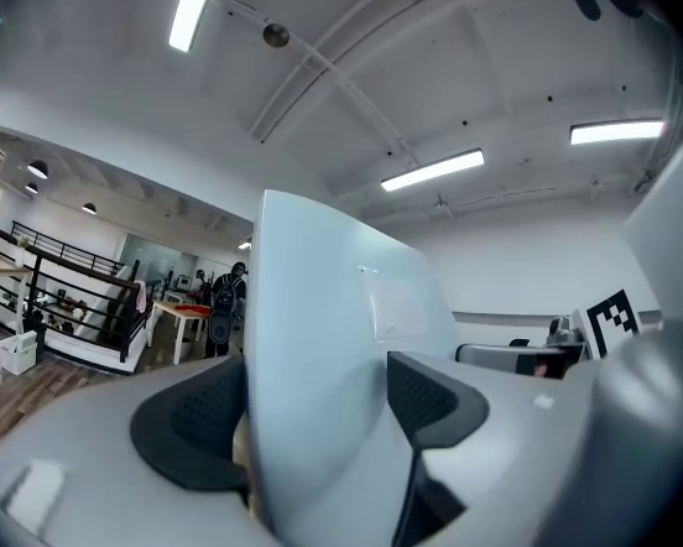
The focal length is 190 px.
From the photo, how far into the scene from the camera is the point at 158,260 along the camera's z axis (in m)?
3.845

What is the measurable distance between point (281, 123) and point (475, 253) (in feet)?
11.527

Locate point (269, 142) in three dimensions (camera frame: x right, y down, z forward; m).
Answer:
(-1.070, -2.019, 2.352)

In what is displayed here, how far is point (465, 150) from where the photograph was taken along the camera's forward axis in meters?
2.026

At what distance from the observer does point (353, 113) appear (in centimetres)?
191.3

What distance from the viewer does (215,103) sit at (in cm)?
168.9

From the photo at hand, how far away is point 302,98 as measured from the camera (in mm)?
1662

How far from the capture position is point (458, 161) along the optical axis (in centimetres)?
166.0

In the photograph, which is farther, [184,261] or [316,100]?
[184,261]

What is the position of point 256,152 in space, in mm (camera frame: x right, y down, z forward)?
(-1216, -1793, 2265)

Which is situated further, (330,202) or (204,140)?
(330,202)

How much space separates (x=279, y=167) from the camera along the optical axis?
2551mm

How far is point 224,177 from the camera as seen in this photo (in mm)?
1952

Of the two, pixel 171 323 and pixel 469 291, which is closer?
pixel 469 291

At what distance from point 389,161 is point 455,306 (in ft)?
8.117

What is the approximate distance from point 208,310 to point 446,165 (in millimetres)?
3921

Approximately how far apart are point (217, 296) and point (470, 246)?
399.2cm
